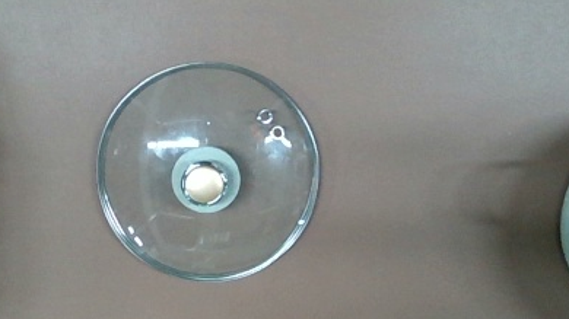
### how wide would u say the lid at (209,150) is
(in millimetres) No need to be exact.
Close to 239 mm.

